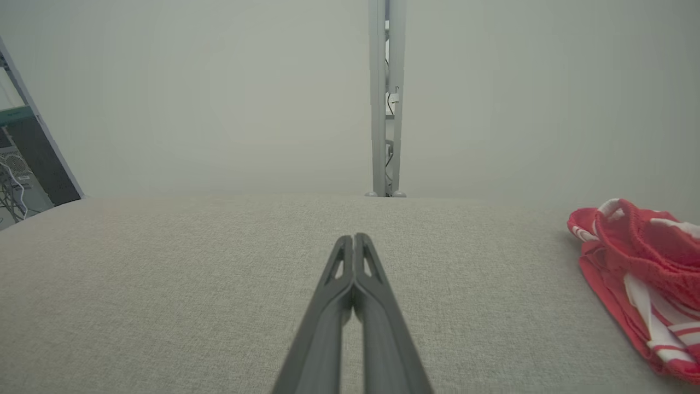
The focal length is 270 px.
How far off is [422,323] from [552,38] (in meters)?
0.597

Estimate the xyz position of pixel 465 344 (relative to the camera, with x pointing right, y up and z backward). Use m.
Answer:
(0.087, -0.110, -0.197)

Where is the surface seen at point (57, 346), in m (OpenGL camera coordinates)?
(-0.258, -0.133, -0.223)

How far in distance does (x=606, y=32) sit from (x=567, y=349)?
1.992ft

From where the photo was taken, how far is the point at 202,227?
37.4 centimetres

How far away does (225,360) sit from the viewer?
0.200 meters

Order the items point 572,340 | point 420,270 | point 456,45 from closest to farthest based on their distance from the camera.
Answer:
point 572,340 → point 420,270 → point 456,45

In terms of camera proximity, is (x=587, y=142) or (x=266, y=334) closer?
(x=266, y=334)

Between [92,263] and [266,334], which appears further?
[92,263]

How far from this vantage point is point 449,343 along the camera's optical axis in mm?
198

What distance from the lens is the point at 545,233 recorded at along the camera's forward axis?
30.7 centimetres

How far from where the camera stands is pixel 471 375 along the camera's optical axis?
7.06 inches

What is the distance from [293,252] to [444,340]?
17.6cm

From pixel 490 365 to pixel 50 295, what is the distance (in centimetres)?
43.9

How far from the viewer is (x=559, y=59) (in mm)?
514

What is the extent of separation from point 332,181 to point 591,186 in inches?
25.18

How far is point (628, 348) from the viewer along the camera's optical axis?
18.5 centimetres

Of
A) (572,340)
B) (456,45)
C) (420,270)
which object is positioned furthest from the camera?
(456,45)

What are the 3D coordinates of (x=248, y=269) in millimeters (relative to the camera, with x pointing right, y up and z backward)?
(-105, -77, -285)

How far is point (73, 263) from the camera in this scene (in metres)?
0.332

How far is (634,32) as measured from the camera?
467 millimetres

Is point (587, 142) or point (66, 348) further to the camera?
point (587, 142)

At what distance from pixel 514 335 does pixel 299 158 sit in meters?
0.603
